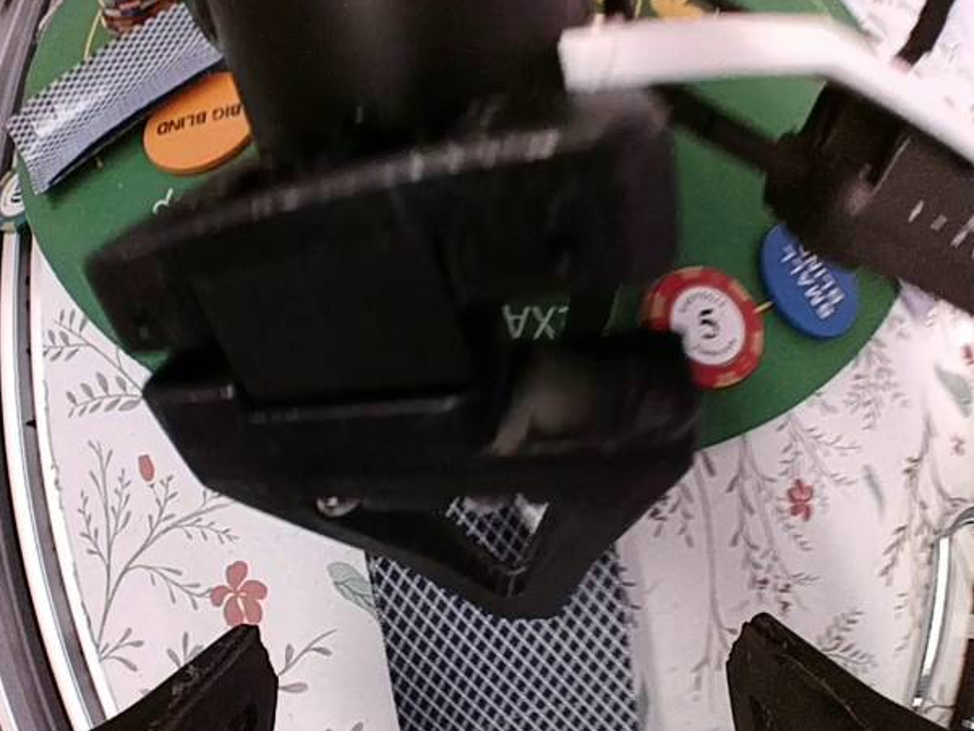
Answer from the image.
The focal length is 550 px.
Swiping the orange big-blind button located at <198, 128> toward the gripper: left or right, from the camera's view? Right
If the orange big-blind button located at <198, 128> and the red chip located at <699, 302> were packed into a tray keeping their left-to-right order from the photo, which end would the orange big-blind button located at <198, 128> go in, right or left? Left
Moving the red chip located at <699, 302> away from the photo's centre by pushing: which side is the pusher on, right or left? Left
